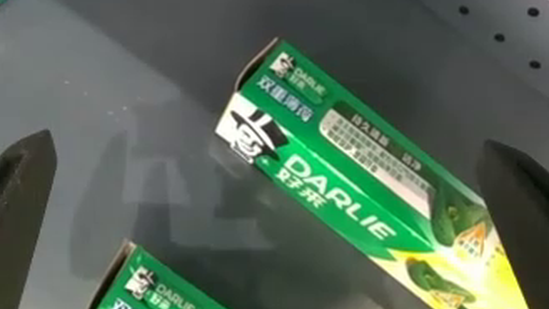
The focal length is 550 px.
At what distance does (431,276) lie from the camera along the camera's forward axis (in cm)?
23.9

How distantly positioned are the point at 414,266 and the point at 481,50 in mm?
143

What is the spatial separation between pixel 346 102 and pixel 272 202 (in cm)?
6.0

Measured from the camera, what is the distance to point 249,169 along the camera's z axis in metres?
0.256

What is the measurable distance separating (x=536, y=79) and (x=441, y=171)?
0.412 feet

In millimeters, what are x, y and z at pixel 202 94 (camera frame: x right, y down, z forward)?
(-35, -29, 261)

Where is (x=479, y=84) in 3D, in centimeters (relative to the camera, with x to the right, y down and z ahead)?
(11.2, -3.8, 31.0)

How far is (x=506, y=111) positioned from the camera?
31.0 cm

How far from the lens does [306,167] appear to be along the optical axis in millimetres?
229

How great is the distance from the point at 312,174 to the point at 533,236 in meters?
0.129

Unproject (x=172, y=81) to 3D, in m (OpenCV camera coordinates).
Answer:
(-0.049, -0.035, 0.258)

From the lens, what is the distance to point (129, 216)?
0.234 meters

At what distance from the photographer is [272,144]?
0.231 meters

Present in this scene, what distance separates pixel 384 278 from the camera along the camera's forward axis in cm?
26.0

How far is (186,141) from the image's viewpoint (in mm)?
252

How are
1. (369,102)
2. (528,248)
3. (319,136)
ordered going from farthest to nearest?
(369,102) → (319,136) → (528,248)

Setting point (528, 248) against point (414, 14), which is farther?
point (414, 14)

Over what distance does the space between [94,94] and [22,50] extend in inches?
1.50

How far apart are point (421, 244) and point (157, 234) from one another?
111 mm

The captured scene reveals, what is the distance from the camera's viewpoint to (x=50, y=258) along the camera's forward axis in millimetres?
219

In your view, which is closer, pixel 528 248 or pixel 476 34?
pixel 528 248

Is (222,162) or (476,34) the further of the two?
(476,34)

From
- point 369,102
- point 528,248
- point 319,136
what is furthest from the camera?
point 369,102
